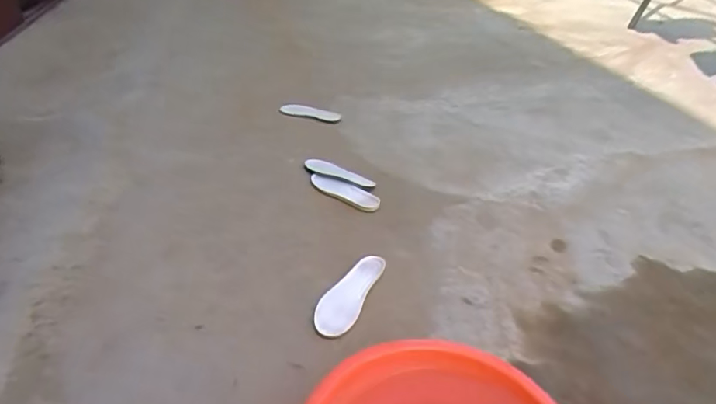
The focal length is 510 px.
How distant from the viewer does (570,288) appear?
1051 millimetres

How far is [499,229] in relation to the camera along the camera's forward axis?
47.27 inches

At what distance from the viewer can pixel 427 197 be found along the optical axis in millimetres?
1368

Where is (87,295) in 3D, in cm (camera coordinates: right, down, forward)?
(-58.5, 20.2, 109.6)

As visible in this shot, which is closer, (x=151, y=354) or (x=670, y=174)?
(x=151, y=354)

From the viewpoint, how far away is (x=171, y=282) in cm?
111.2

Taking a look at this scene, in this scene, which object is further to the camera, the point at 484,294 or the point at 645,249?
the point at 645,249

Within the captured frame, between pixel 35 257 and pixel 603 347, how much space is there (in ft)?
4.076

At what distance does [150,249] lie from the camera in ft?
3.946

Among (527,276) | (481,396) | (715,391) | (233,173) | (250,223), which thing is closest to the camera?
(481,396)

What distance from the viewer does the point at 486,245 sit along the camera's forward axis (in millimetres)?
1156

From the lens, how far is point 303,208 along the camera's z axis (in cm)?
130.7

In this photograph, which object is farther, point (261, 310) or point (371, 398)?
point (261, 310)

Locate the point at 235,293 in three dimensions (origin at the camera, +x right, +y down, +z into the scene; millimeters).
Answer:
(-255, 189, 1058)

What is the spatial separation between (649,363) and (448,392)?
39.8cm

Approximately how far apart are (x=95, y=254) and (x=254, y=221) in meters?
0.384

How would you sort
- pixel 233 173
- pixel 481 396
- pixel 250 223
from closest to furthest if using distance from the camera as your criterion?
pixel 481 396 < pixel 250 223 < pixel 233 173

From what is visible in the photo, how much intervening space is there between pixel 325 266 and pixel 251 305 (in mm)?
175

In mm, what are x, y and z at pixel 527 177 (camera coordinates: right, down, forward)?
(450, -65, 1373)

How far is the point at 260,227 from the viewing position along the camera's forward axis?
130.1cm

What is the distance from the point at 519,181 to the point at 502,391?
0.752 metres

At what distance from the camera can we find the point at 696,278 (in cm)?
108.4

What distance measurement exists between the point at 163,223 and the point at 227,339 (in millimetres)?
521
